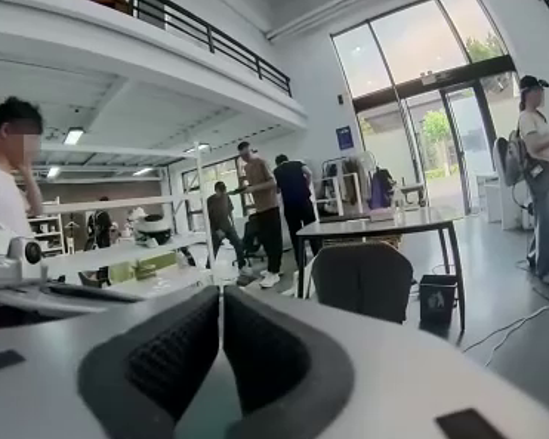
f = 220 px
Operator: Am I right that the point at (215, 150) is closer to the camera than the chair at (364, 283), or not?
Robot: Nope.
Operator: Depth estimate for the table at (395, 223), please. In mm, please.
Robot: 1564 mm.
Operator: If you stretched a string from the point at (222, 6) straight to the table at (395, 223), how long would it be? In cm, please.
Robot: 494.0 cm.
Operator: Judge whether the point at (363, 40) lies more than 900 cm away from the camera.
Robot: Nope.
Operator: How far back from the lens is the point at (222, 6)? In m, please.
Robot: 3.214 m.
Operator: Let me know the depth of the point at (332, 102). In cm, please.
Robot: 470.0 cm.
